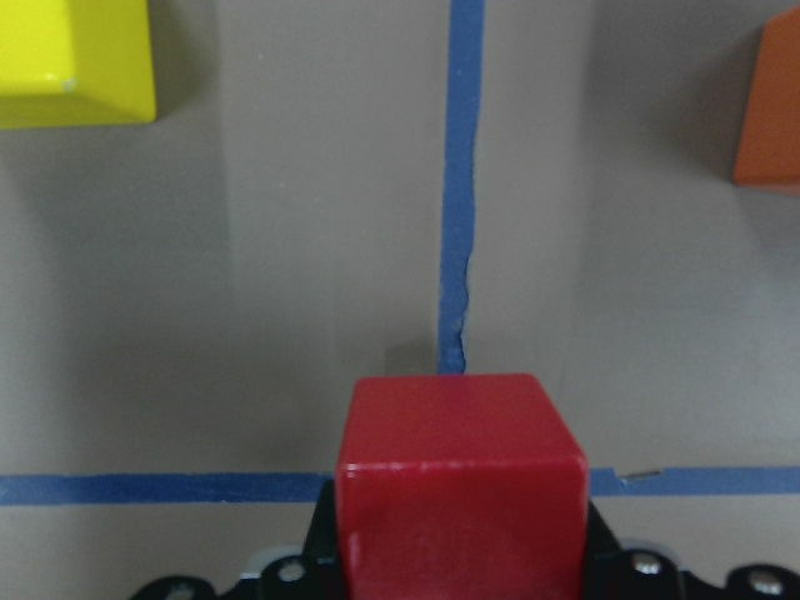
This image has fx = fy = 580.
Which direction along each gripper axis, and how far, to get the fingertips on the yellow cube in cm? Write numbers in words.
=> eight centimetres left / eleven centimetres up / three centimetres back
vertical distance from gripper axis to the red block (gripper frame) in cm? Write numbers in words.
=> three centimetres up
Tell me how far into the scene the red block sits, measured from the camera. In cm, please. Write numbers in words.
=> twelve centimetres
